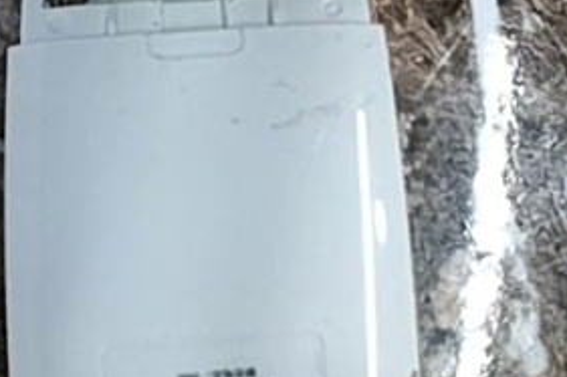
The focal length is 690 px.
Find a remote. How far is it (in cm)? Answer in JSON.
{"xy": [212, 269], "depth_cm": 8.7}
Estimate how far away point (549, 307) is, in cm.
10.2
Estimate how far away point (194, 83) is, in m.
0.094
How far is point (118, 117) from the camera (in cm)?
9.3
